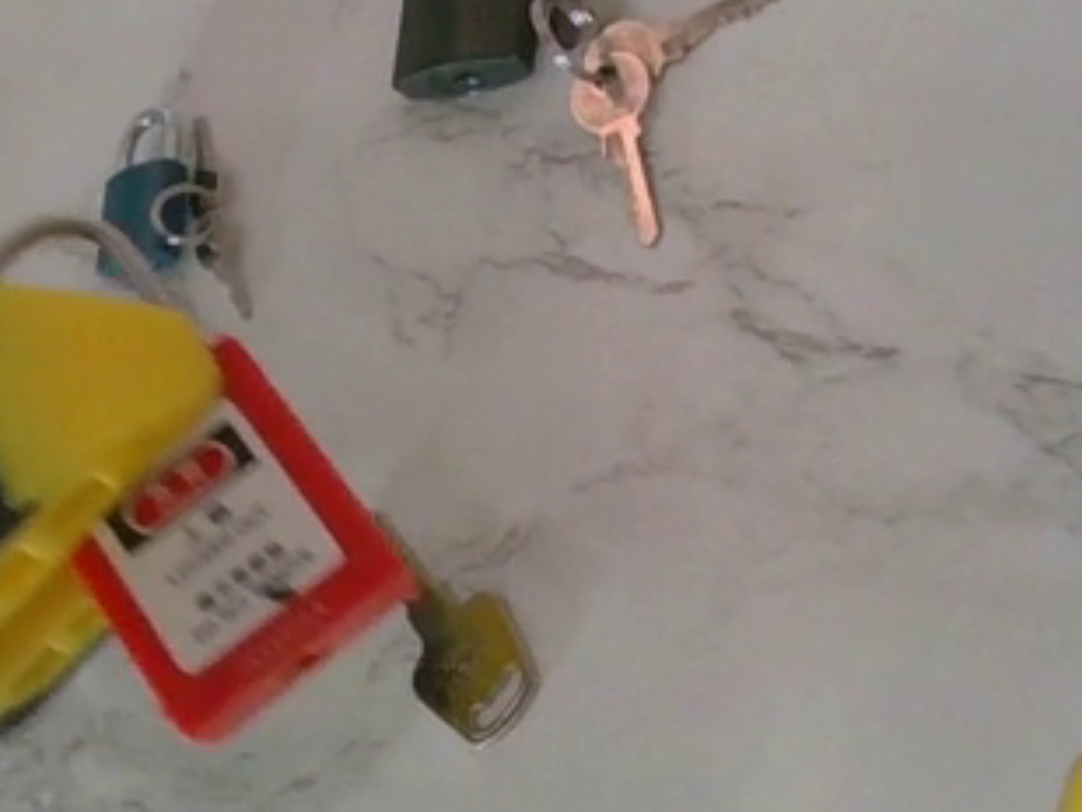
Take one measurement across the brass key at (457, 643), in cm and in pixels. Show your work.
Actual size ≈ 4.0 cm
Endpoints: (408, 546), (502, 733)
Apparent size = √((502 - 408)² + (733 - 546)²) = 209 px
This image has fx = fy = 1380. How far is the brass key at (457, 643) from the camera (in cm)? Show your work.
Distance from the camera = focal length × actual size / apparent size = 1380 × 4.0 / 209 = 26.4 cm
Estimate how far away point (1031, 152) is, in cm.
20.9
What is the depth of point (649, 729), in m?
0.221
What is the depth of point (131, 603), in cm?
19.2
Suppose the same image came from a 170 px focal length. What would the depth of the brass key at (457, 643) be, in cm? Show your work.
Distance from the camera = focal length × actual size / apparent size = 170 × 4.0 / 209 = 3.3 cm
